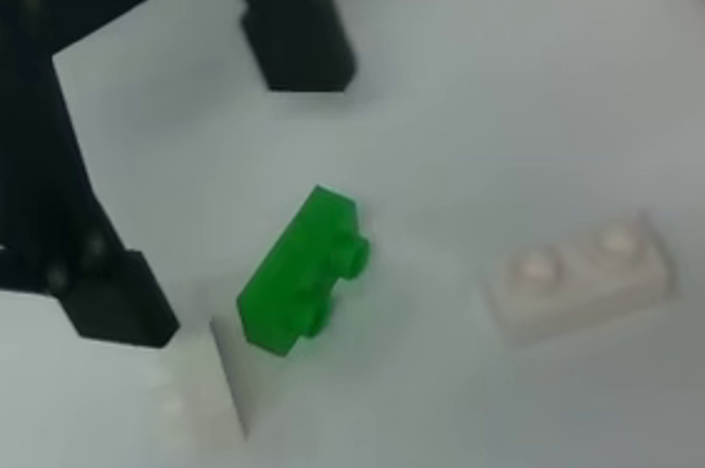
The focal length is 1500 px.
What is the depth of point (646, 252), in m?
0.290
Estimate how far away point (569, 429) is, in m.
0.281
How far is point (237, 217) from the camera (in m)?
0.324
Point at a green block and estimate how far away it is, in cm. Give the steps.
Pixel: (285, 307)
Edge pixels: (257, 345), (354, 206)
Size in pixels = √((354 - 257)² + (345 - 206)²) = 169 px
Physical size ≈ 3.5 cm
Depth = focal length × physical size / size in pixels = 1500 × 3.5 / 169 = 31.1 cm
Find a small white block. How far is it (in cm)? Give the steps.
Pixel: (611, 272)
Edge pixels: (491, 310), (666, 252)
Size in pixels = √((666 - 491)² + (310 - 252)²) = 184 px
Physical size ≈ 3.4 cm
Depth = focal length × physical size / size in pixels = 1500 × 3.4 / 184 = 27.7 cm
